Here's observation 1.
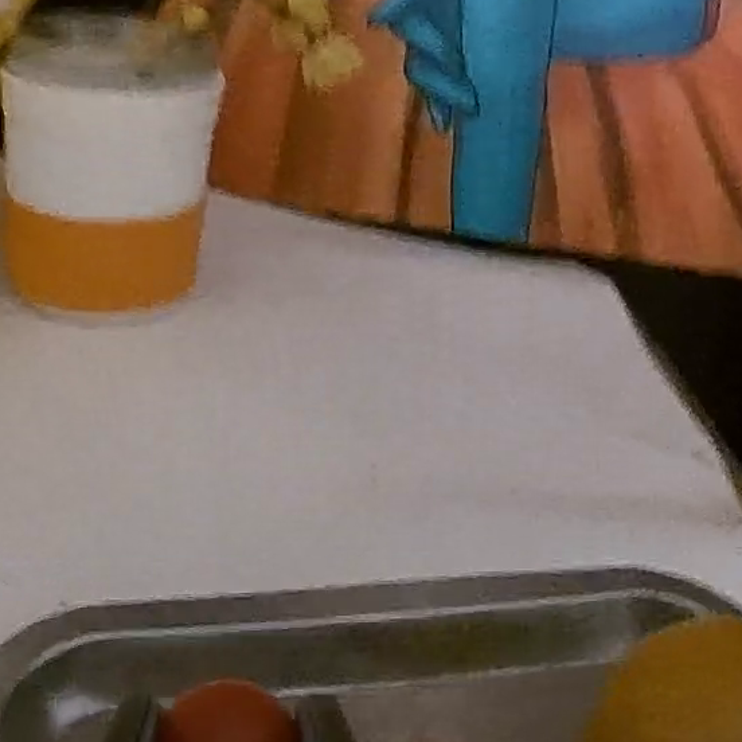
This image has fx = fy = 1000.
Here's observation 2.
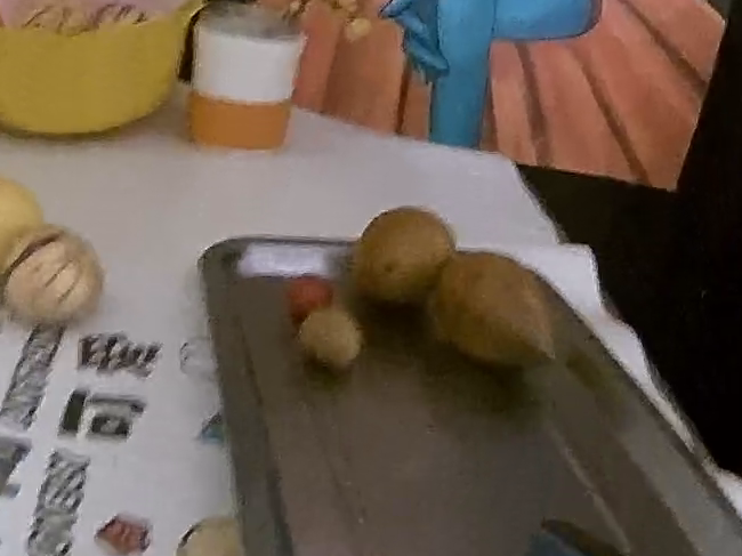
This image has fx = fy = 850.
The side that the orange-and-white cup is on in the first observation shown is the left.
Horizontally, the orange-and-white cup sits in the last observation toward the left.
